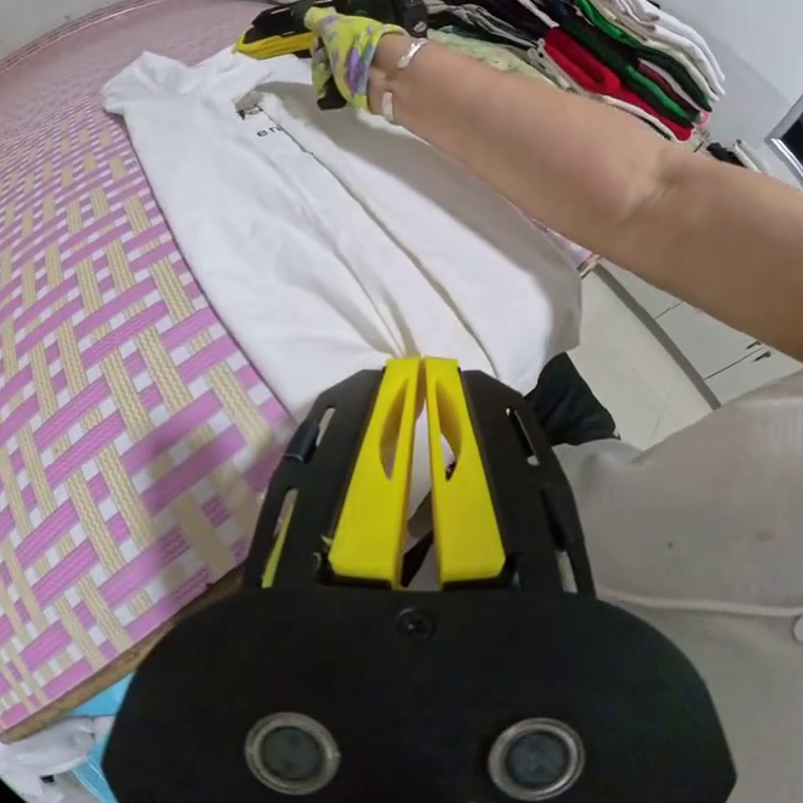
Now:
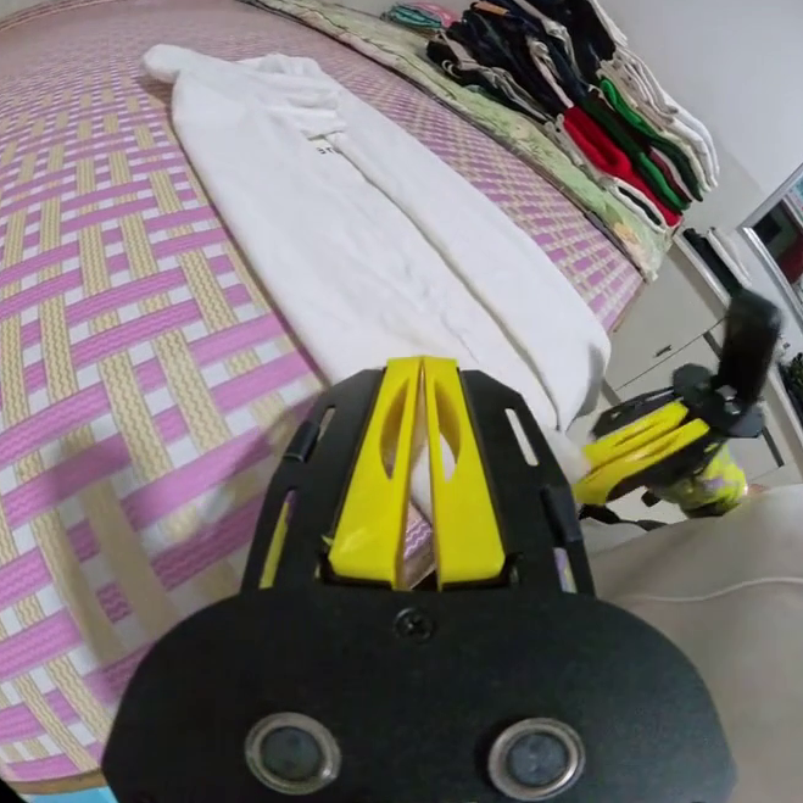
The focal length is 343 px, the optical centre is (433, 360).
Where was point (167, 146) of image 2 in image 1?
[136, 172]
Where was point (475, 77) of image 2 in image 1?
[447, 18]
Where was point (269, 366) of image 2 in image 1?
[219, 341]
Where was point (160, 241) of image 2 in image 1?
[135, 259]
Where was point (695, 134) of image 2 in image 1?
[684, 40]
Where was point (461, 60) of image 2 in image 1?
[428, 4]
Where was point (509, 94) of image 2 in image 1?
[487, 27]
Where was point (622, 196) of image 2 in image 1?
[618, 114]
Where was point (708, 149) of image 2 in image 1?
[704, 54]
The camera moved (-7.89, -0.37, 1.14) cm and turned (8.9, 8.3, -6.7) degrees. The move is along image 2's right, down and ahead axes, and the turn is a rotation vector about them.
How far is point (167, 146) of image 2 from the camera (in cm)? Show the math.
Match in image 1: (136, 172)
Lens distortion: too large to triangulate
Depth by eye ≈ 20.4 cm
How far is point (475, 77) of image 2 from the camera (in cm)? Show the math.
Match in image 1: (447, 18)
Lens distortion: too large to triangulate
Depth by eye ≈ 72.3 cm
